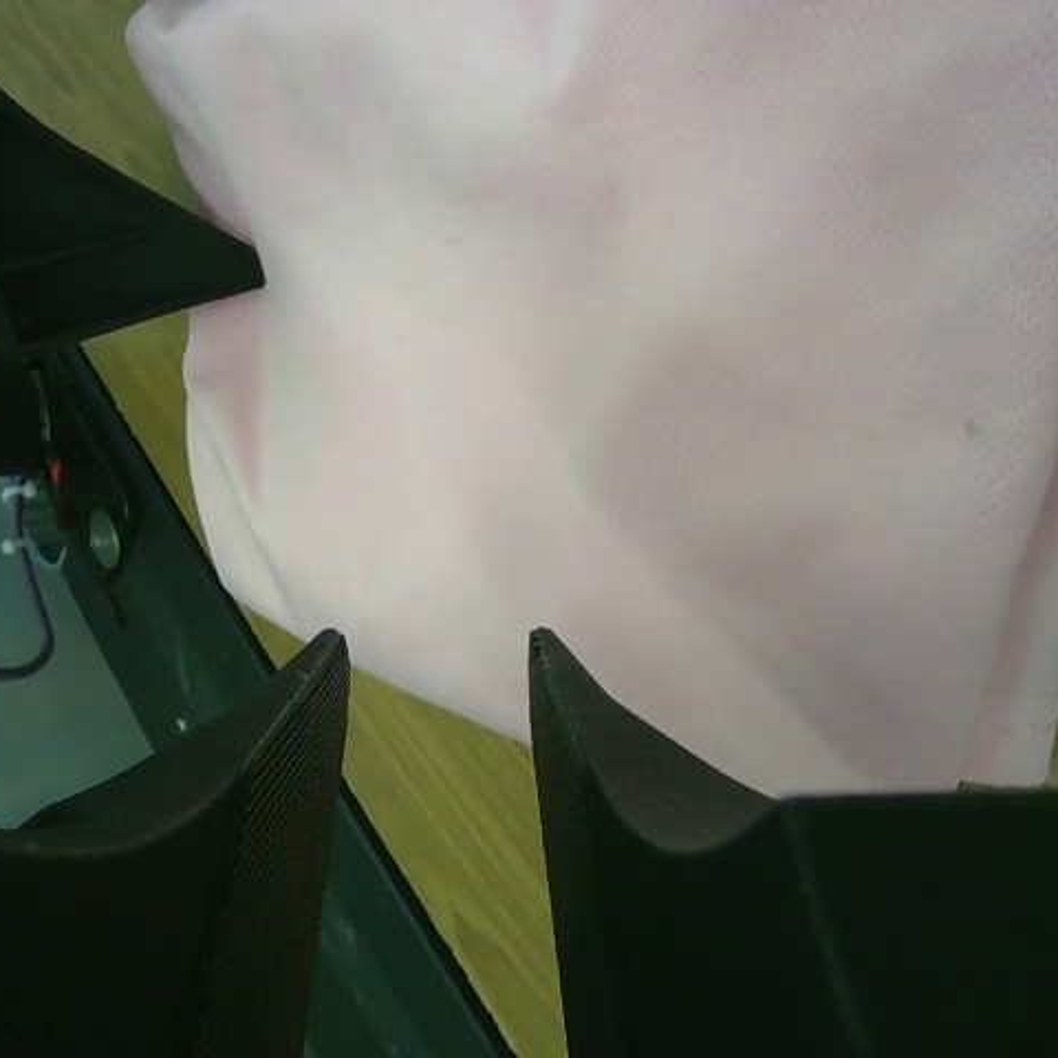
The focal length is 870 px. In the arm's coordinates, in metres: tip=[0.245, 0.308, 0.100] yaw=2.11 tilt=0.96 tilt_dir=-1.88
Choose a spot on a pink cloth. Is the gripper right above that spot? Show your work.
Pink cloth: at (686, 336)
Where the gripper would land: (615, 584)
Offset right in the picture ≈ 0.012 m
Offset up in the picture ≈ 0.052 m
Picture right, in the arm's axes = (cos(yaw), sin(yaw)) = (cos(2.11), sin(2.11)) = (-0.513, 0.858)
Picture up, in the arm's axes = (-sin(yaw), cos(yaw)) = (-0.858, -0.513)
Move = offset right × picture right + offset up × picture up = 0.012 × (-0.513, 0.858) + 0.052 × (-0.858, -0.513) = (-0.051, -0.016) m
Target = tip + move = (0.245, 0.308) + (-0.051, -0.016) = (0.194, 0.292) m
Length of the move = √((-0.051)² + (-0.016)²) = 0.053 m
Lined up (within 0.02 m)? 0.053 ≥ 0.02, so no
